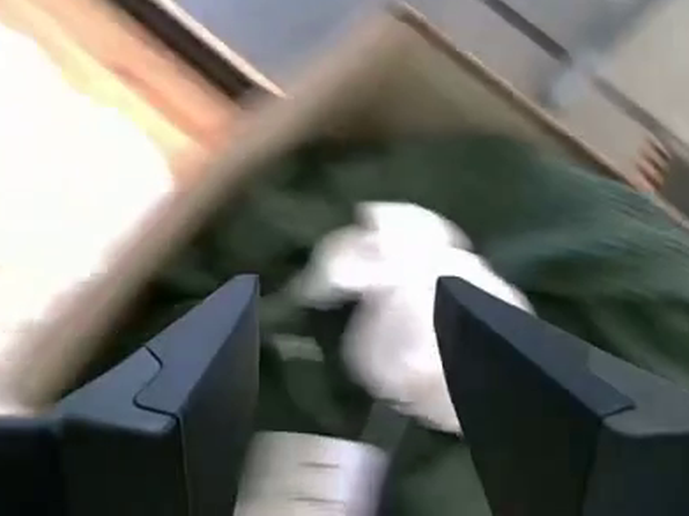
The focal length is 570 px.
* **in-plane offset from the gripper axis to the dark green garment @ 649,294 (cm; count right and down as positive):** [13.2, 5.9]
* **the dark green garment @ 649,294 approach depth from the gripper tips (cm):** 10.3
